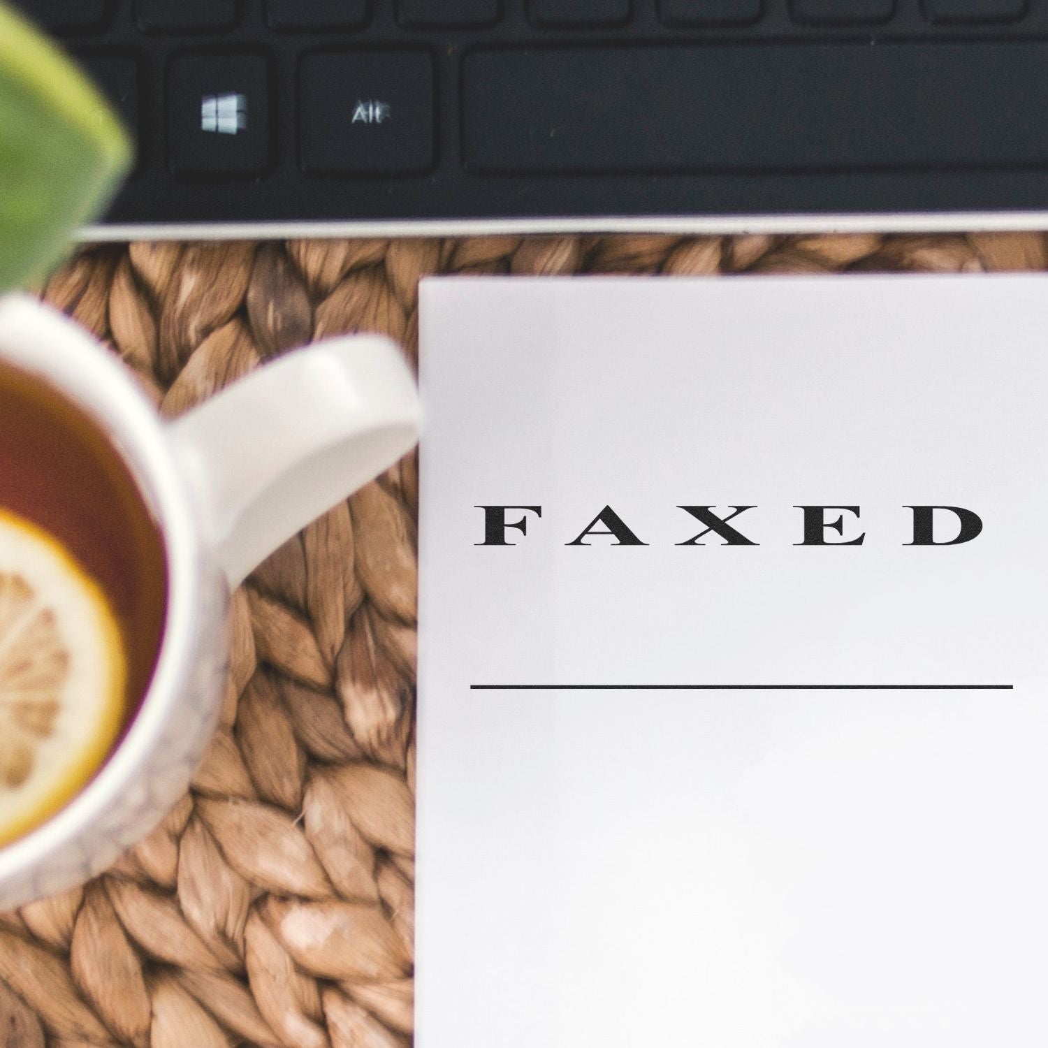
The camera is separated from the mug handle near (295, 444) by 18.2 centimeters.
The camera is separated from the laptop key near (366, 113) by 22.2 centimeters.
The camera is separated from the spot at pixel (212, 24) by 22.1 centimeters.
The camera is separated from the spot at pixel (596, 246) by 23.7 centimeters.
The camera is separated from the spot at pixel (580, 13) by 22.1 centimeters.
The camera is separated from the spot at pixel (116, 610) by 20.9 centimeters.
